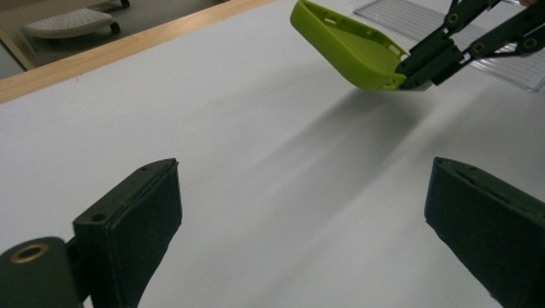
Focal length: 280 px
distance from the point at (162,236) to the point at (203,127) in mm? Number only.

199

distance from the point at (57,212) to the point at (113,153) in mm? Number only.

64

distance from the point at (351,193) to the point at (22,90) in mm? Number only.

415

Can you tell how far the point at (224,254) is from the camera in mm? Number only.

193

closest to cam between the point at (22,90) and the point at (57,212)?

point at (57,212)

